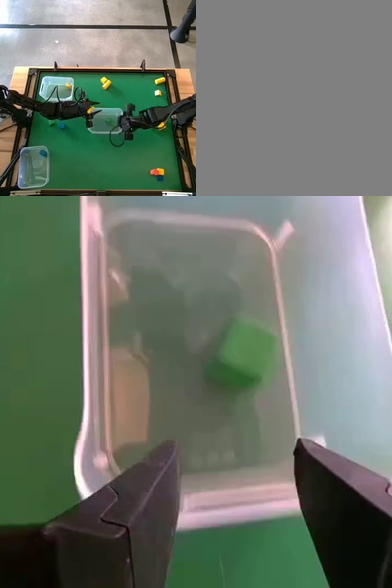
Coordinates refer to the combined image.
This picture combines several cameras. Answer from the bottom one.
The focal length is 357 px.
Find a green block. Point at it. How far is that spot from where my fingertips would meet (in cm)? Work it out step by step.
Where the fingertips would meet: at (243, 454), depth ≈ 10.9 cm
Green block: at (242, 351), depth ≈ 18.9 cm
Ahead = object depth − fingertip depth = 18.9 − 10.9 = 8.0 cm
Right of the fingertips ≈ 0.7 cm
Down from the fingertips ≈ -4.1 cm
Total distance = √(ahead² + right² + down²) = √(8.0² + 0.7² + (-4.1)²) = 9.0 cm
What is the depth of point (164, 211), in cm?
23.1
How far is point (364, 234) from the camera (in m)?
0.168
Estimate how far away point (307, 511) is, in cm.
9.5
